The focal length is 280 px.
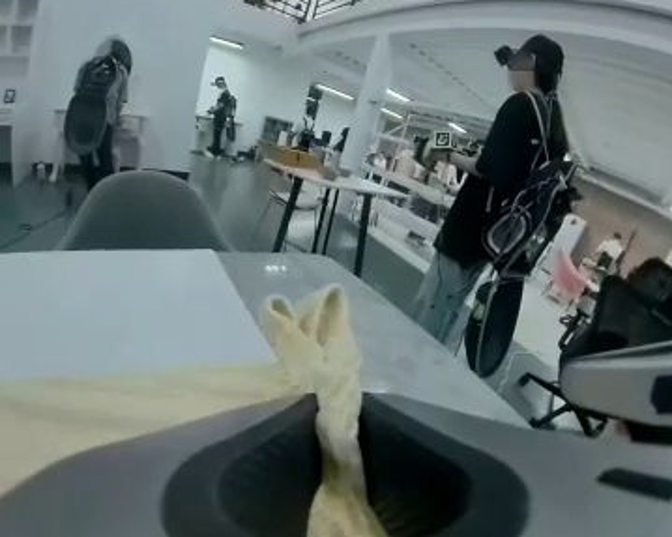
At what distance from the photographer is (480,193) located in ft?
3.049

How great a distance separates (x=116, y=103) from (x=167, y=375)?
249.7cm

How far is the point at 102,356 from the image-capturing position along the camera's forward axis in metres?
0.237

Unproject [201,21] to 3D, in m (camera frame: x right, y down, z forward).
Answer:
(-1.582, -2.876, 2.434)

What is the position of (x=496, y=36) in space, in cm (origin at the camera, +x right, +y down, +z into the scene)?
(148.4, -210.4, 190.5)

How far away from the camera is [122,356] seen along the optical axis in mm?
248

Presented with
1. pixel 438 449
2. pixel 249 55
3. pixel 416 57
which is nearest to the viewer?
pixel 438 449

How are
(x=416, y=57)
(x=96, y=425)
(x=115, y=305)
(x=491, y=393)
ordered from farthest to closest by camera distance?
(x=416, y=57) → (x=491, y=393) → (x=115, y=305) → (x=96, y=425)

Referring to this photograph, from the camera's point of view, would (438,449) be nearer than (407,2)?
Yes

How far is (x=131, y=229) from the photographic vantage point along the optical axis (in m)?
0.570

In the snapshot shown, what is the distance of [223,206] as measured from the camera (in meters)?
2.858

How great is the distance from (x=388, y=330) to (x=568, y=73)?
3825 mm

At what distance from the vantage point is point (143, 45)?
87.01 inches

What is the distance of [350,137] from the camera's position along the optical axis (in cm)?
330.4

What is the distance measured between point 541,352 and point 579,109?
337.2 cm

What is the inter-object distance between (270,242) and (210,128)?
398.7 centimetres

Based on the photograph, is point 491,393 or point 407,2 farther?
point 407,2

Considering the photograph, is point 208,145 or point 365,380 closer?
point 365,380

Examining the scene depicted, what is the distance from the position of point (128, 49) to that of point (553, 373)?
501.3 centimetres

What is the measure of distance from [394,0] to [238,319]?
12.782 feet

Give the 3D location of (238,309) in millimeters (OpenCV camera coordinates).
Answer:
(-134, 58, 377)

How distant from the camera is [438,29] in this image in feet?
7.228

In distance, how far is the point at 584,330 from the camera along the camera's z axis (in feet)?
3.604
